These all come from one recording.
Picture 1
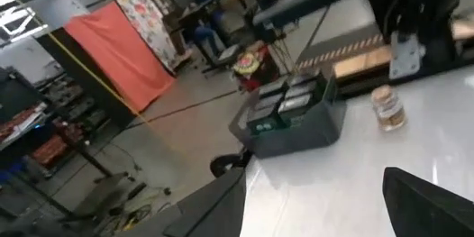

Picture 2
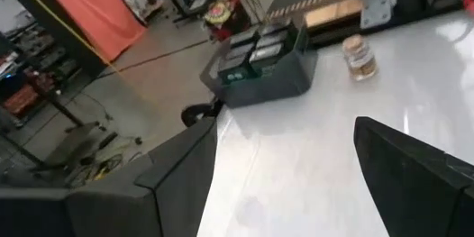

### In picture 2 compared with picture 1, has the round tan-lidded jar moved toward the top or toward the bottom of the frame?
toward the top

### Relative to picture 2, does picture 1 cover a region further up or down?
up

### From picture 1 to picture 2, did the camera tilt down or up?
down

